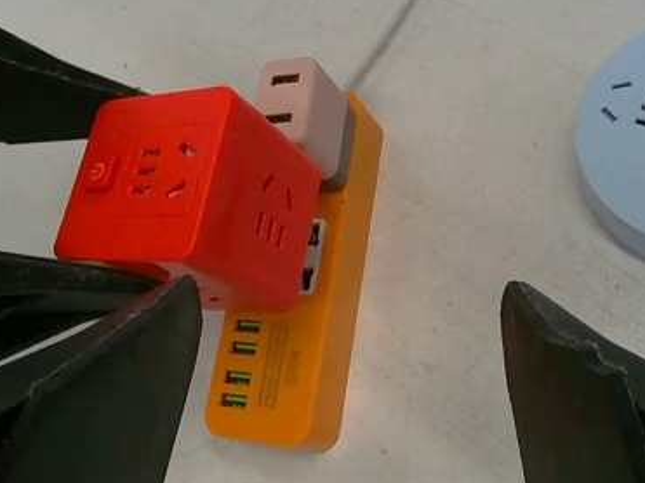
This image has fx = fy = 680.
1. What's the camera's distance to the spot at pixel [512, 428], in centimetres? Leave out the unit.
26.5
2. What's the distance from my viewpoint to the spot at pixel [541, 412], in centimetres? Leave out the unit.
11.3
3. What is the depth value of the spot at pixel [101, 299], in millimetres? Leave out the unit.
221
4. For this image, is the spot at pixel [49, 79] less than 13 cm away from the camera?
No.
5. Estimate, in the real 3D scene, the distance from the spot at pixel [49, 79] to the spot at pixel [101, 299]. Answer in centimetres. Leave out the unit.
7.7
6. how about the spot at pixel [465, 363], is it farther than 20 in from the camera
No.
